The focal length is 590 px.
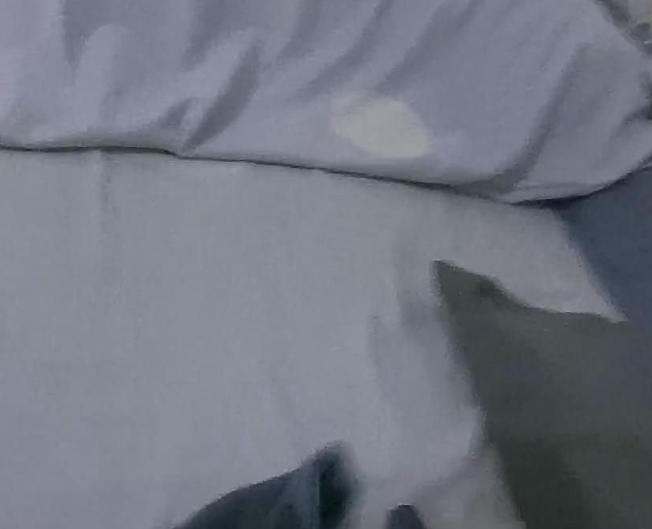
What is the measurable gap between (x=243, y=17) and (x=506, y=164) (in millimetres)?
303

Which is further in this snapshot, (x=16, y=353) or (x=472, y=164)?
(x=472, y=164)

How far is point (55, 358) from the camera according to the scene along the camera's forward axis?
0.807ft

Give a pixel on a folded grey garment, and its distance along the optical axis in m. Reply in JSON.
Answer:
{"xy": [581, 391], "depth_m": 0.329}

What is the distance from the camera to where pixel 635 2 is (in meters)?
0.832

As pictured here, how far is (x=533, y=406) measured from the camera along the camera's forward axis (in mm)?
308

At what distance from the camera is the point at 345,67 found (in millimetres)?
575

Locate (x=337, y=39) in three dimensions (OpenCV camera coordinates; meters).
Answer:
(0.011, -0.233, 0.579)

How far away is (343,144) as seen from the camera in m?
0.513

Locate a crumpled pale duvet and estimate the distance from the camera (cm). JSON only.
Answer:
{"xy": [223, 18], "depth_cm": 53.5}

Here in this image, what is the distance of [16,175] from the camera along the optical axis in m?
0.330

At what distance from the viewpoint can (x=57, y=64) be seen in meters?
0.424

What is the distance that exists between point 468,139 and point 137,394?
44.8cm

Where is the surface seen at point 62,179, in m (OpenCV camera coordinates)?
(-0.164, -0.058, 0.346)

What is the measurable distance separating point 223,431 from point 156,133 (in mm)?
242

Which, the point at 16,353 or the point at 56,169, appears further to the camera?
the point at 56,169

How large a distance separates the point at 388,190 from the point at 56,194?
28.0 cm

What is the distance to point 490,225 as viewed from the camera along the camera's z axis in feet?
1.836

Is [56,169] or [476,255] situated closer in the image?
[56,169]
